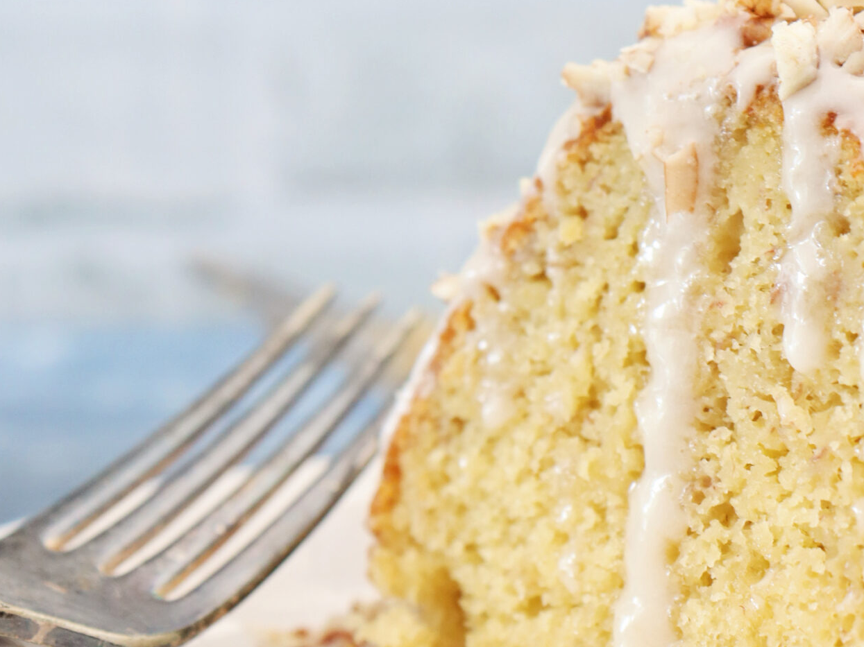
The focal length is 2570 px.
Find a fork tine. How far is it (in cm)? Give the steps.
Position in the image: (171, 435)
Endpoints: (43, 537), (334, 296)
Span in pixels = sqrt((334 - 43)**2 + (537 - 296)**2) = 378 px
Actual span ~ 3.7 cm
Distance from the camera = focal length * actual span / span in pixels = 2570 * 3.7 / 378 = 25.2 cm
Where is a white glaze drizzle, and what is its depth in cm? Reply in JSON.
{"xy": [666, 397], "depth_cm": 22.2}
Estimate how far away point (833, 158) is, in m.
0.210
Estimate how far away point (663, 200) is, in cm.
22.4
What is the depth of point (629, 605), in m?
0.223
